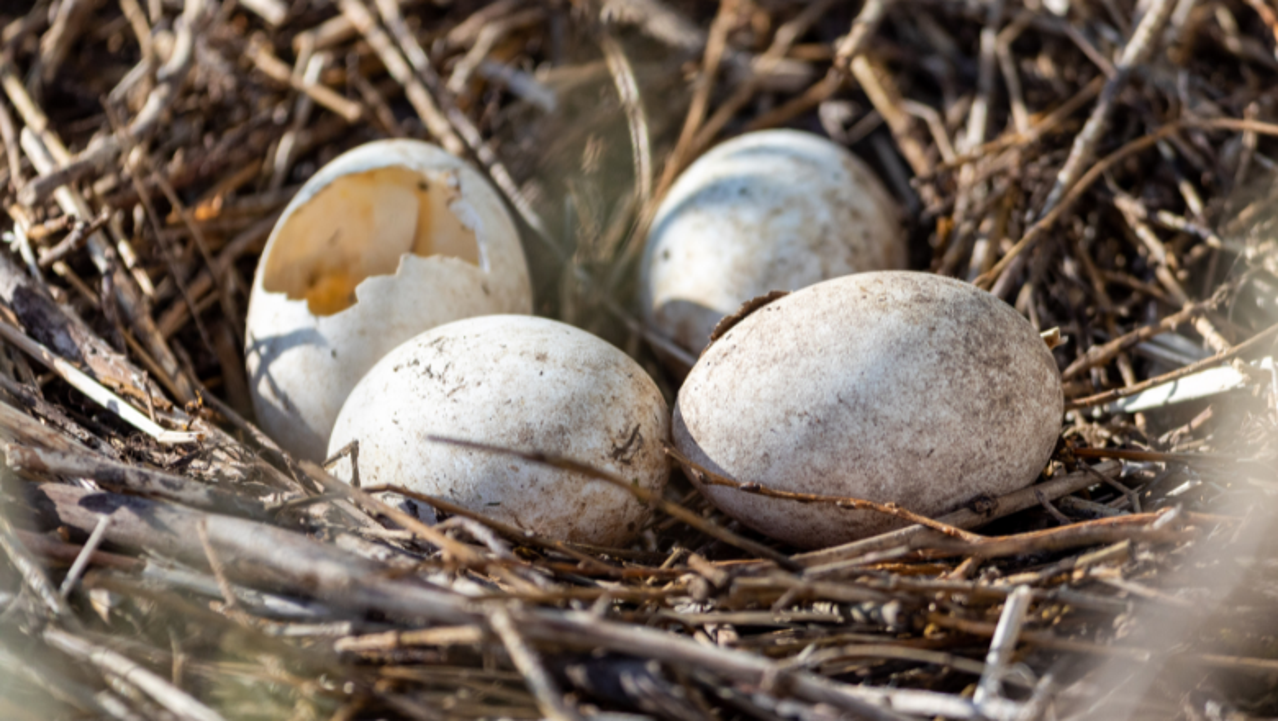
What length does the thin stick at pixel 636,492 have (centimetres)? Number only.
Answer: 6.7
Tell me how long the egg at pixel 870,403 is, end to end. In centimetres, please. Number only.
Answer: 7.5
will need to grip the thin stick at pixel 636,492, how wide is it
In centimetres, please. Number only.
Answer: 0.2
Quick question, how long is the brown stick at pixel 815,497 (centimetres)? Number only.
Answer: 6.3
